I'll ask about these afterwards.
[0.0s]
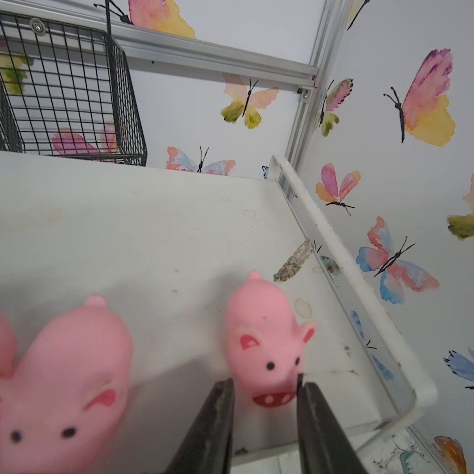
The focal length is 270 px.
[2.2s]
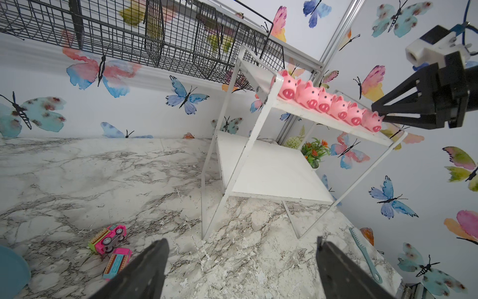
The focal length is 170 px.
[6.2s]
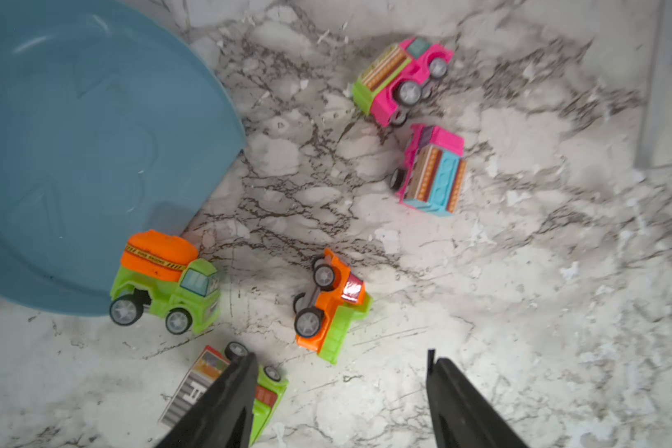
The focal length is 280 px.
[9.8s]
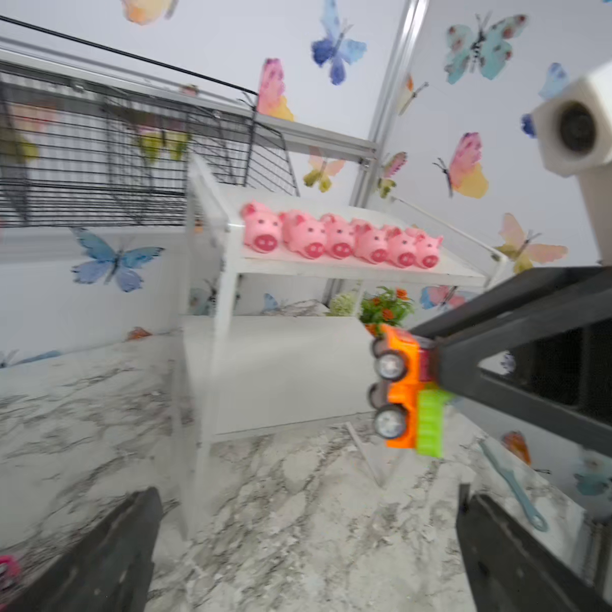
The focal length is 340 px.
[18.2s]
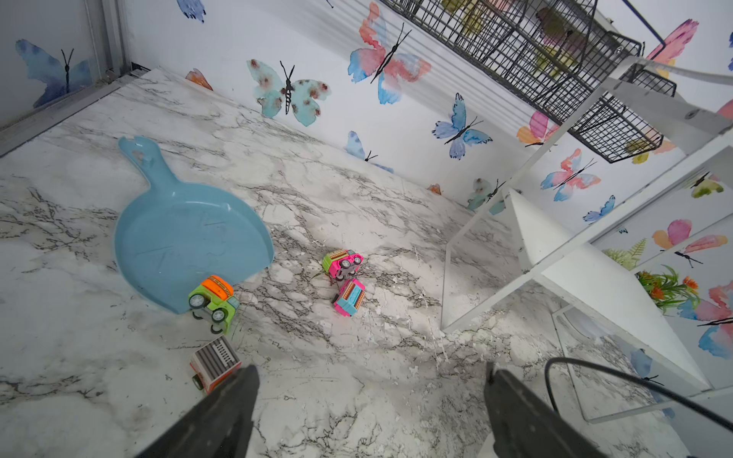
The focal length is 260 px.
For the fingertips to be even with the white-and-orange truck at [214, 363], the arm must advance 7.9 cm.
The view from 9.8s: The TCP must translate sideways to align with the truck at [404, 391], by 3.5 cm right.
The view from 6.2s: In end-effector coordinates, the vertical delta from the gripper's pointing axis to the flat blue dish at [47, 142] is 5.3 cm up.
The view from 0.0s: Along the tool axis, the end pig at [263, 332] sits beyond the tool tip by 0.8 cm.
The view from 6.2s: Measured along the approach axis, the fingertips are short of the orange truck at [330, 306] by 4.3 cm.
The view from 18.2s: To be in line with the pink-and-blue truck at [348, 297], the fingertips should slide 2.5 cm left.
